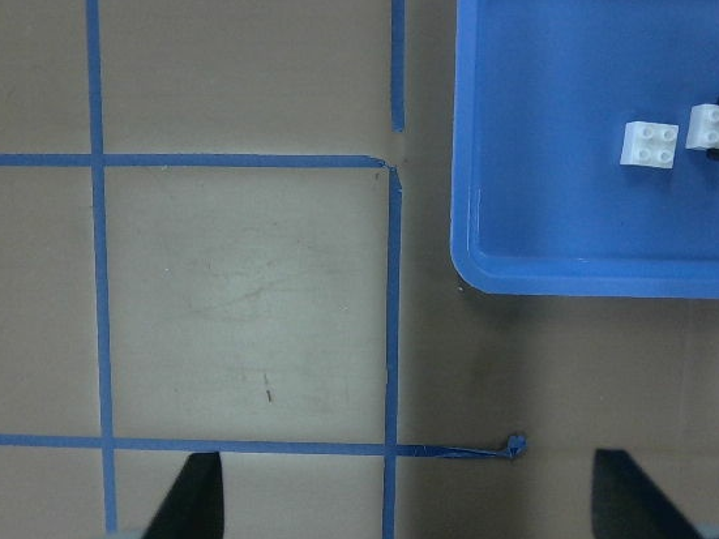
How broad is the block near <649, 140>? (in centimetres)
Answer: Approx. 3.7 centimetres.
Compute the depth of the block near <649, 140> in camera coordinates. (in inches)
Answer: Approx. 17.7 inches.
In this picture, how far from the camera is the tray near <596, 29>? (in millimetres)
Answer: Approx. 461 millimetres.
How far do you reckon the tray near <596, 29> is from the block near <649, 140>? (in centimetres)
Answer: Approx. 9.4 centimetres.
